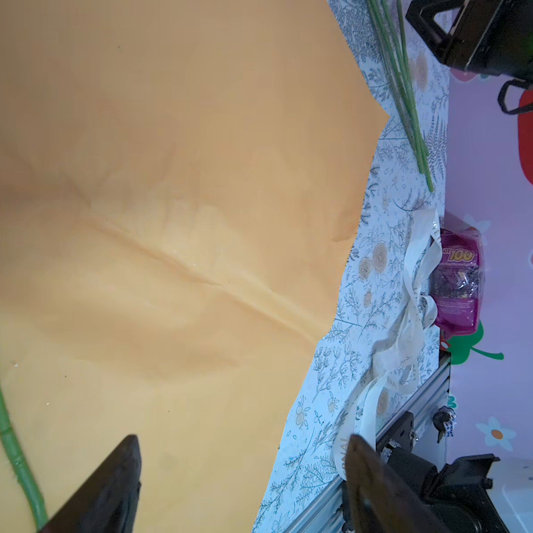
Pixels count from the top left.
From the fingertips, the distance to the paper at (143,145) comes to 16.7 cm.
